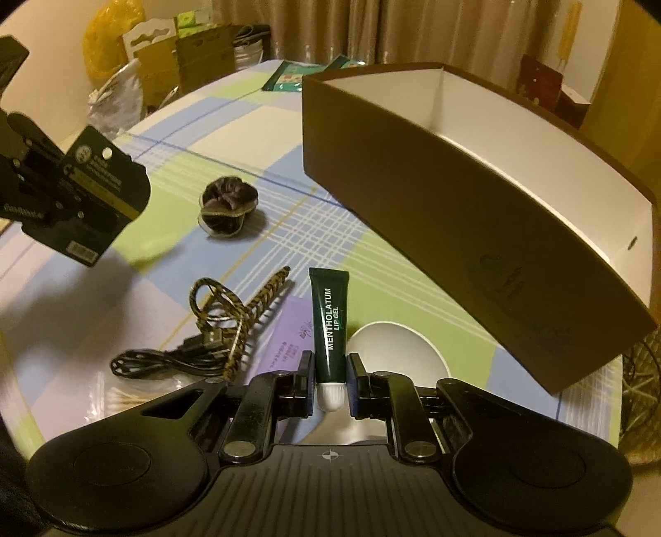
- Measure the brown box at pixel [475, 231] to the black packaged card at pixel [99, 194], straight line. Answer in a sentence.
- Measured in 3D, the distance from the brown box at pixel [475, 231] to the black packaged card at pixel [99, 194] is 0.279 m.
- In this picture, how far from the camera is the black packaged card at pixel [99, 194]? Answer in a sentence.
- The image puts the black packaged card at pixel [99, 194] at a depth of 0.183 m.
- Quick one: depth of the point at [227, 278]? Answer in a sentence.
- The distance from the camera to the point at [227, 278] is 0.249 m.
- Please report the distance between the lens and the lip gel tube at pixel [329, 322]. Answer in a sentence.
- The camera sees the lip gel tube at pixel [329, 322] at a depth of 0.142 m.
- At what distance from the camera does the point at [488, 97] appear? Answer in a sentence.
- The estimated depth of the point at [488, 97] from the camera is 0.315 m.
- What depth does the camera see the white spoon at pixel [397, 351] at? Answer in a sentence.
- The white spoon at pixel [397, 351] appears at a camera distance of 0.176 m.
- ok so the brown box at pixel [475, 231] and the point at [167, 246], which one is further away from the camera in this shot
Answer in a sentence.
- Depth comparison of the brown box at pixel [475, 231] and the point at [167, 246]: the farther is the point at [167, 246].
